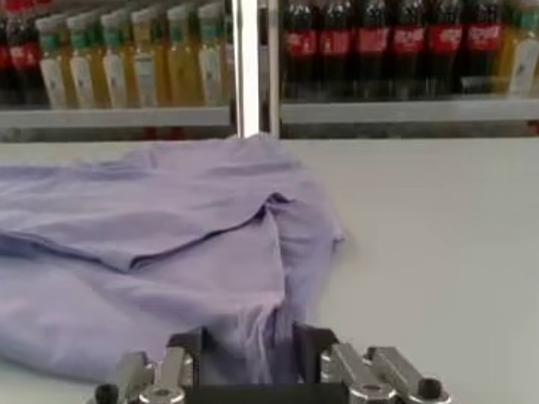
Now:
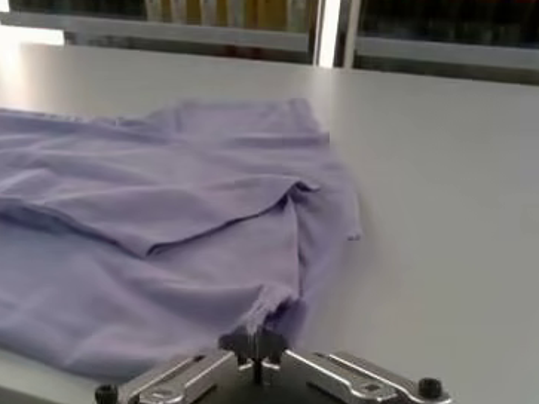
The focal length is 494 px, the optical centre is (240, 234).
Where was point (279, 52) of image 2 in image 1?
[201, 128]
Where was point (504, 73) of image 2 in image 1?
[432, 127]
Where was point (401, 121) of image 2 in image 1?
[357, 197]
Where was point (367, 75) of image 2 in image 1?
[302, 144]
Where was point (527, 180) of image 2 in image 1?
out of view
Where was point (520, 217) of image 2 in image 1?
out of view
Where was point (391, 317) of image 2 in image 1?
out of view
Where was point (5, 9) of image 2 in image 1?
out of view
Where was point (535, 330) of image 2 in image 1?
out of view
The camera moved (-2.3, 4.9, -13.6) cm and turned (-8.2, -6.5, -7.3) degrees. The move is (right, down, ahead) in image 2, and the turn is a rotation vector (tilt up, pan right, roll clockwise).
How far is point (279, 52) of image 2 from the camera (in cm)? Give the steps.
Match in image 1: (201, 128)
Lens distortion: small
With the camera's turn undone = (201, 128) rotated by (8.2, 6.5, 7.3) degrees = (276, 51)
Disparity in x = 276 - 279 = -3 px, too small to triangulate
Depth: about 136.5 cm
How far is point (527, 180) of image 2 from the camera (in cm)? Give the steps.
Match in image 1: out of view, so can't triangulate
Depth: about 42.5 cm
